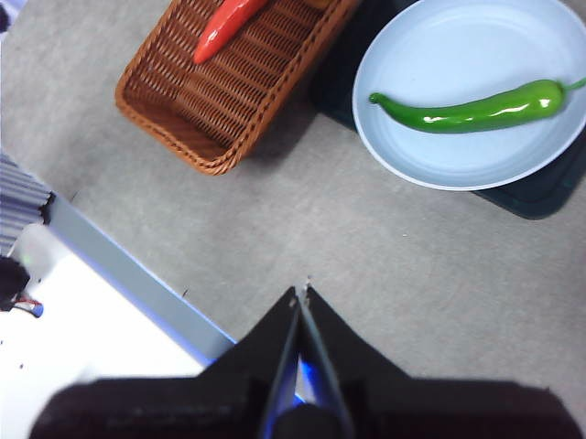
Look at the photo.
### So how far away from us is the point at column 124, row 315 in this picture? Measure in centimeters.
47.2cm

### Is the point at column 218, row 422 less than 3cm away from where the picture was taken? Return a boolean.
false

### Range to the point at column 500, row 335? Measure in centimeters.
33.6cm

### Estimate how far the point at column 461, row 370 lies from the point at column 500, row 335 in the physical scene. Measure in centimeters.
4.3cm

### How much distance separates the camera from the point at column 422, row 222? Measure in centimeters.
37.7cm

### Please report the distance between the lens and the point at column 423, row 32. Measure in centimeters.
40.2cm

